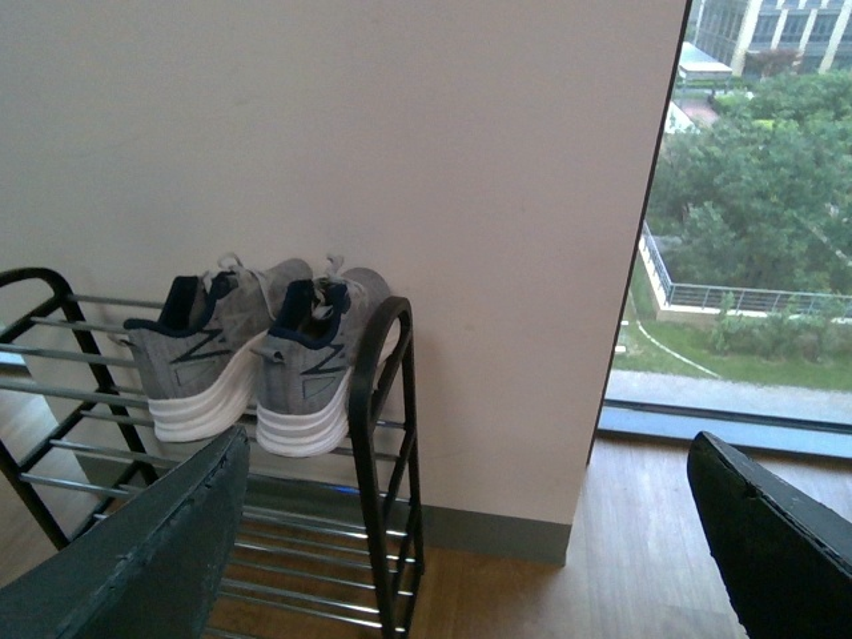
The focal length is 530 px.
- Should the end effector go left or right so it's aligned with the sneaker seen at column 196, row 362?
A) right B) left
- B)
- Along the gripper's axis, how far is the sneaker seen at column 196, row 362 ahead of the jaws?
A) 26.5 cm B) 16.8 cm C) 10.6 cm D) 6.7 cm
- A)
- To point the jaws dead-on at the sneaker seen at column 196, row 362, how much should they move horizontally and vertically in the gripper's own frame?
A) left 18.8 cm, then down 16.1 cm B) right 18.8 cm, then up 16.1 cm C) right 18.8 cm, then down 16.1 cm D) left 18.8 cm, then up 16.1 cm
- A)
